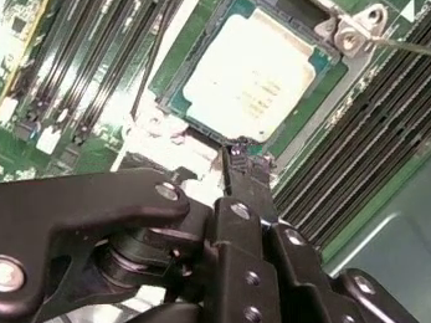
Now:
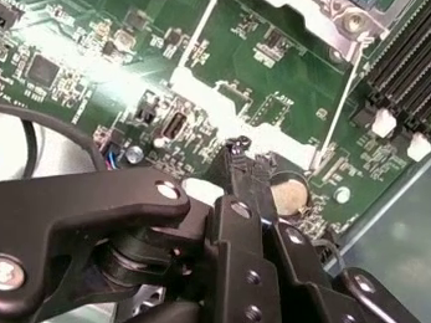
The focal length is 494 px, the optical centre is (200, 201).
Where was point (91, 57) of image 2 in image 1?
hidden
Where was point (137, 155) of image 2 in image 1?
hidden
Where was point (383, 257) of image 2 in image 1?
out of view
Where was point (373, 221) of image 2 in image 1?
out of view
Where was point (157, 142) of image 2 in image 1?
hidden
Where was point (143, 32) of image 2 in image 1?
hidden
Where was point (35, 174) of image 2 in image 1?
out of view
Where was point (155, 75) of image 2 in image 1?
hidden
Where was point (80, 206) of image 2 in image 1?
on the gripper
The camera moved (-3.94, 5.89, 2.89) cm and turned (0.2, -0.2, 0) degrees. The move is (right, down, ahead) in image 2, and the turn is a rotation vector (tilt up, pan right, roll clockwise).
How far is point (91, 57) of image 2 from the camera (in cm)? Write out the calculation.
In image 1: hidden, so can't triangulate
Depth ≈ 20.5 cm
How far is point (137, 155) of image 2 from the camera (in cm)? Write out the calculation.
In image 1: hidden, so can't triangulate
Depth ≈ 22.7 cm
